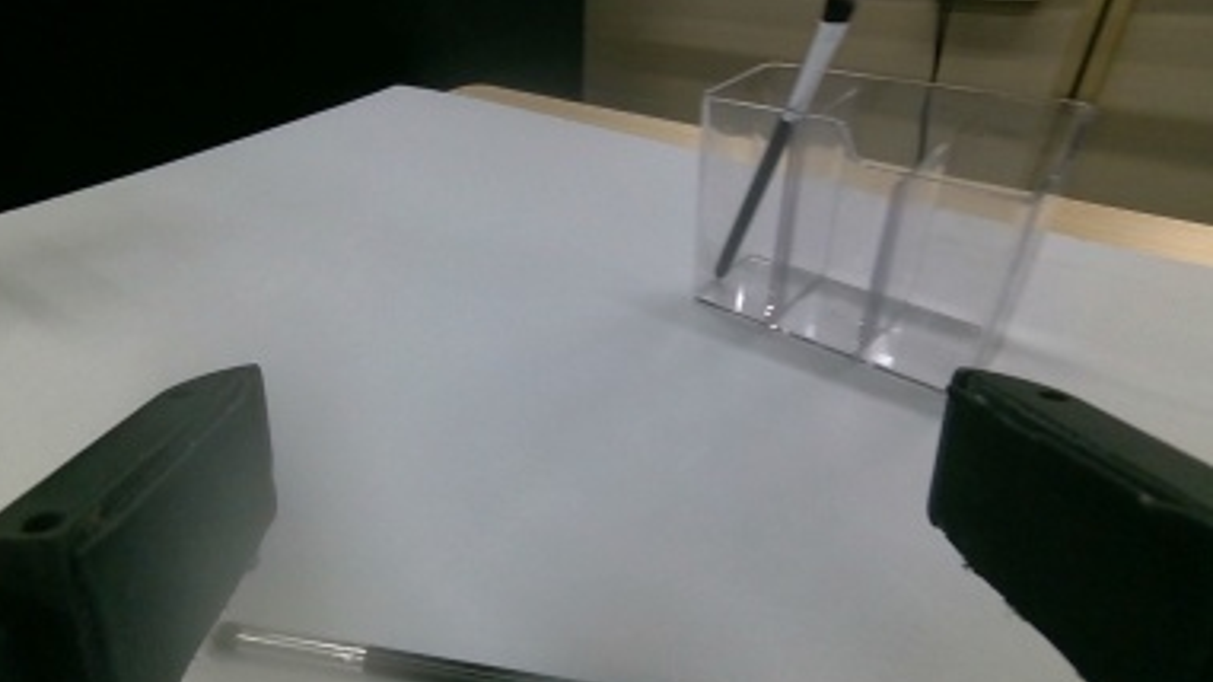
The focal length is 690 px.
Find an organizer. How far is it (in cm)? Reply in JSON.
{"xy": [877, 269], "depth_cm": 26.8}
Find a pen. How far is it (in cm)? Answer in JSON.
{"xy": [466, 677], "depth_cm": 19.2}
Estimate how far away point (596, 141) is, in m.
0.530
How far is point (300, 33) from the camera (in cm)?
103.8
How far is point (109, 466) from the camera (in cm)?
6.4
